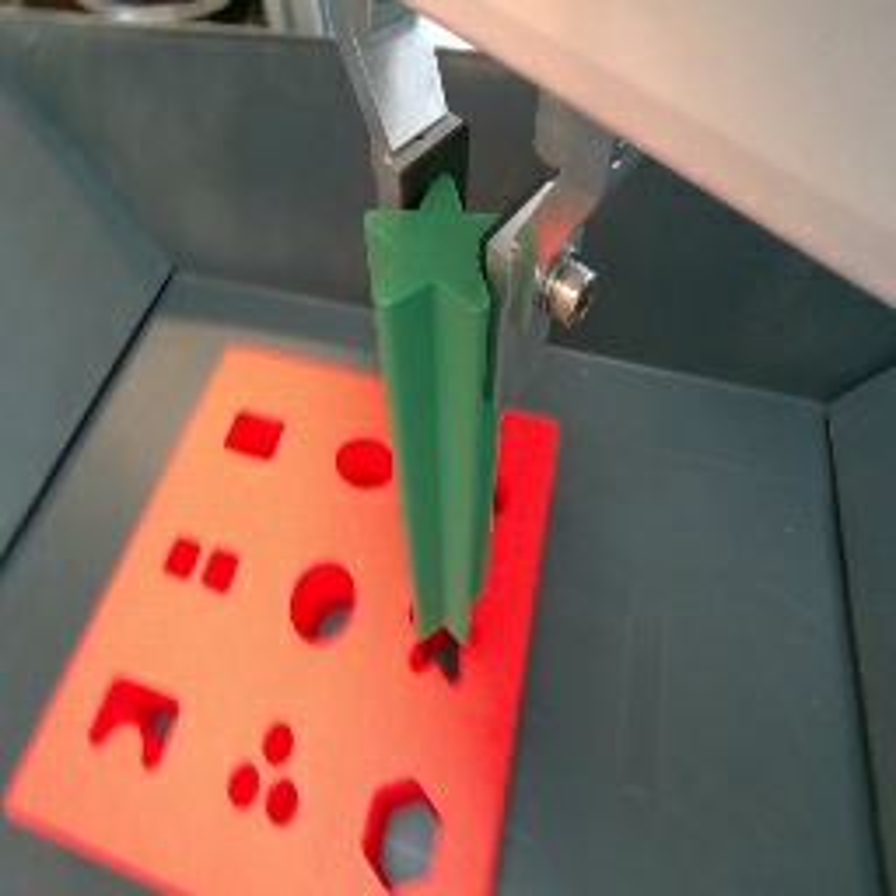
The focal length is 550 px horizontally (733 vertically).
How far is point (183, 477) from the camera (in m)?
0.33
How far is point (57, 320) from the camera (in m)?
0.42
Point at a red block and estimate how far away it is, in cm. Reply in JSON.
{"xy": [267, 736], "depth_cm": 26.5}
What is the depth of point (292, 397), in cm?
35.4
